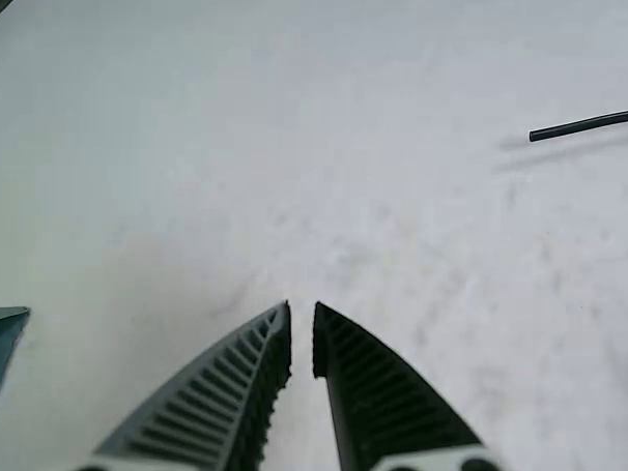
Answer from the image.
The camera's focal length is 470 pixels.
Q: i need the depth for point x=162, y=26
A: Its depth is about 29.6 cm.
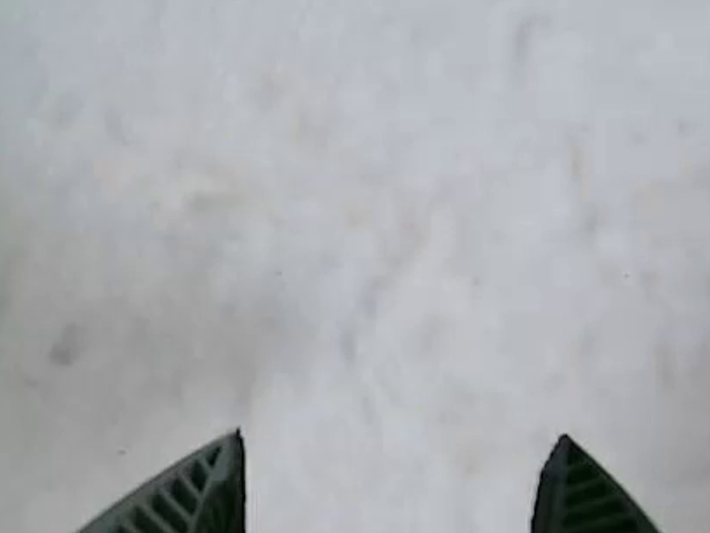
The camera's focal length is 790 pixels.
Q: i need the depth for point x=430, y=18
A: Its depth is about 18.6 cm.
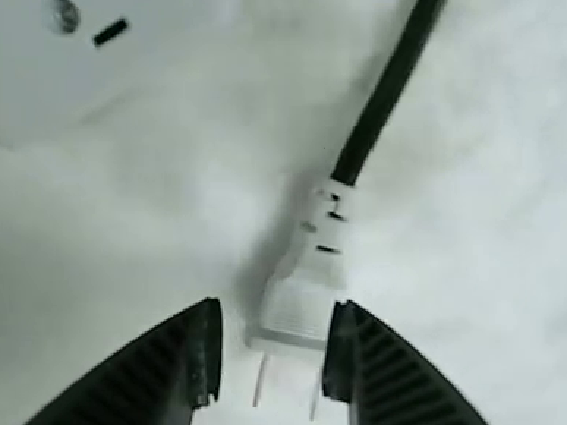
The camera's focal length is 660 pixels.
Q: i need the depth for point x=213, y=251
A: Its depth is about 14.3 cm.
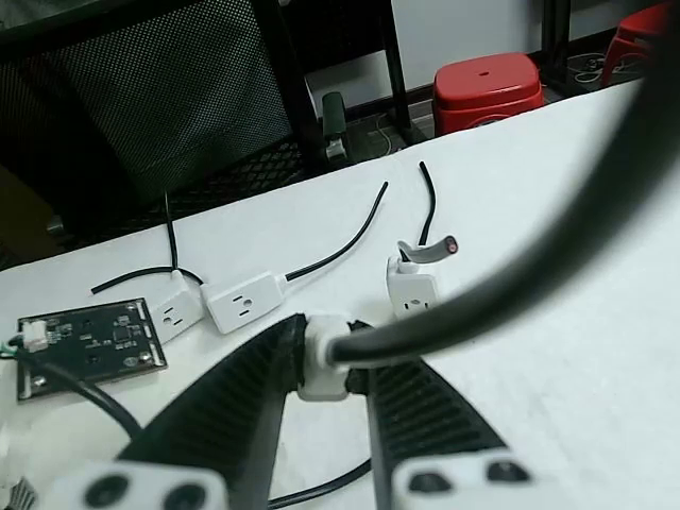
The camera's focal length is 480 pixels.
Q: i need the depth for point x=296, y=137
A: Its depth is about 65.0 cm.
